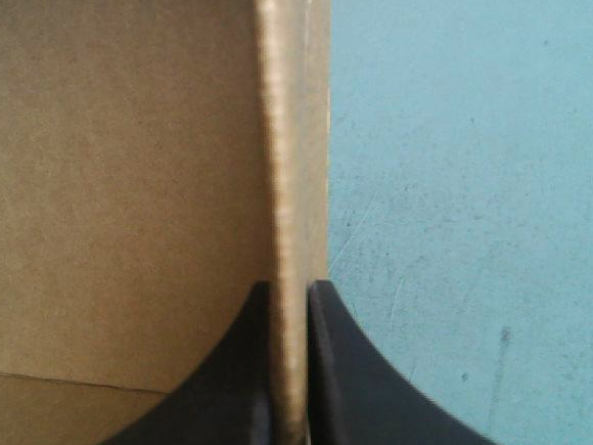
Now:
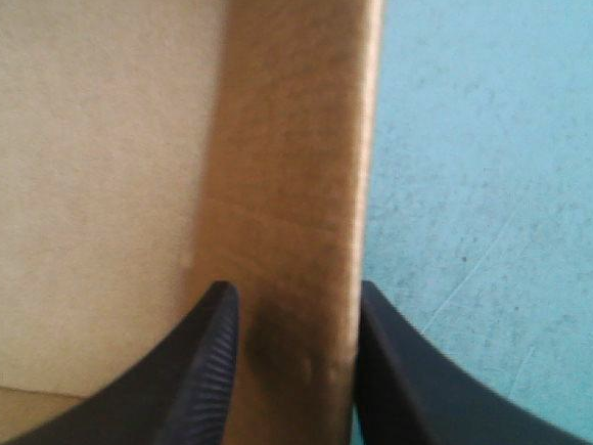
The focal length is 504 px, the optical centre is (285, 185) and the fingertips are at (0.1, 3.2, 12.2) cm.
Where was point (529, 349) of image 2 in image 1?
[399, 281]
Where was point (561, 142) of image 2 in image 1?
[400, 148]
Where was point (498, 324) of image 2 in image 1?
[376, 265]
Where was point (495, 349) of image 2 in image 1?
[377, 282]
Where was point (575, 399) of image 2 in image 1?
[437, 313]
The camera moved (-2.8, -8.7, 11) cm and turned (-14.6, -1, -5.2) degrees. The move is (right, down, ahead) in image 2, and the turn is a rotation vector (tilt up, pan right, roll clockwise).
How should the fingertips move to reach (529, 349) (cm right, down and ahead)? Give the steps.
Match in image 1: (399, 281)
Lens distortion: small
With the camera's turn undone = (399, 281) rotated by (14.6, 1, 5.2) degrees = (403, 162)
Parallax in y = 162 − 349 = -187 px
Pixels from centre = 162 − 185 = -23 px
Depth = (focal length × move down − pixels from centre × move ahead) / parallax = (504 × (-8.7) − (-23) × 11) / (-187) = (-4384.8 − (-253)) / (-187) = -4131.8 / (-187) = 22.1 cm
Right of the camera = (x − centre x) × depth / focal length = (529 − 285) × 22.1 / 504 = 10.7 cm
Down from the camera = (y − centre y) × depth / focal length = (349 − 185) × 22.1 / 504 = 7.2 cm
From the fingertips = (right, down, depth) − fingertips = (10.7, 7.2, 22.1) − (0.1, 3.2, 12.2) = (10.6, 4.0, 9.9) cm
Would the fingertips close on that exact spot? no
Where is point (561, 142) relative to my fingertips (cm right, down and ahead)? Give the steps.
Match in image 1: (400, 148)
Lens distortion: small
With the camera's turn undone = (400, 148) rotated by (14.6, 1, 5.2) degrees = (425, 25)
Parallax in x = 425 − 561 = -136 px
Pixels from centre = 425 − 285 = 140 px
Depth = (focal length × move right − pixels from centre × move ahead) / parallax = (504 × (-2.8) − 140 × 11) / (-136) = (-1411.2 − 1540) / (-136) = -2951.2 / (-136) = 21.7 cm
Right of the camera = (x − centre x) × depth / focal length = (561 − 285) × 21.7 / 504 = 11.9 cm
Down from the camera = (y − centre y) × depth / focal length = (142 − 185) × 21.7 / 504 = -1.9 cm
From the fingertips = (right, down, depth) − fingertips = (11.9, -1.9, 21.7) − (0.1, 3.2, 12.2) = (11.8, -5.1, 9.5) cm
Would the fingertips close on that exact spot? no
